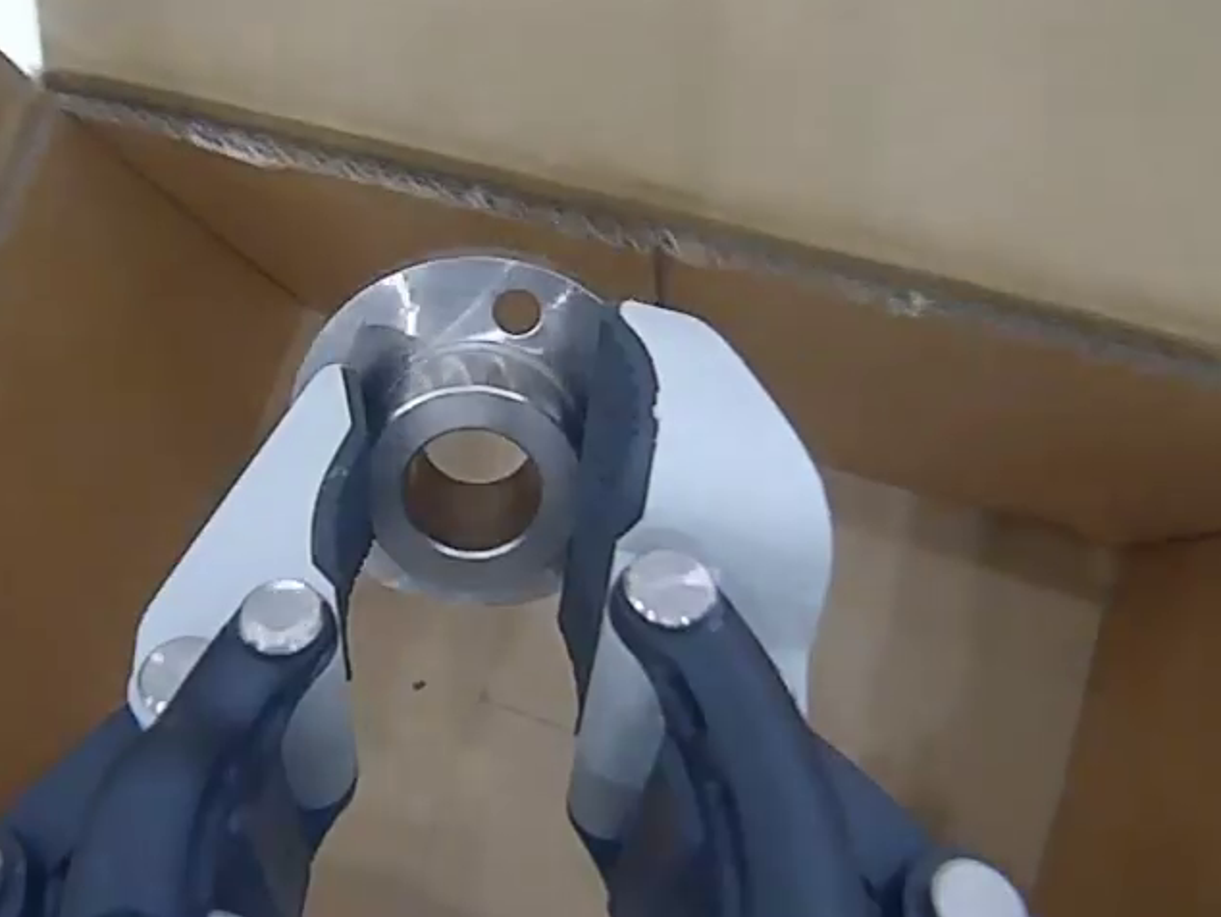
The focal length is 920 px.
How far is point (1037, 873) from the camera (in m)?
0.262
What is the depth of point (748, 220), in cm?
15.6
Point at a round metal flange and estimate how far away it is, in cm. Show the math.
Location: (472, 357)
Edge pixels: (413, 588), (466, 255)
Apparent span = sqrt((466 - 413)^2 + (588 - 255)^2) = 337 px
True span ≈ 4.9 cm
Distance from the camera = focal length * true span / apparent span = 920 * 4.9 / 337 = 13.4 cm
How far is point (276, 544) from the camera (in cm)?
9.8
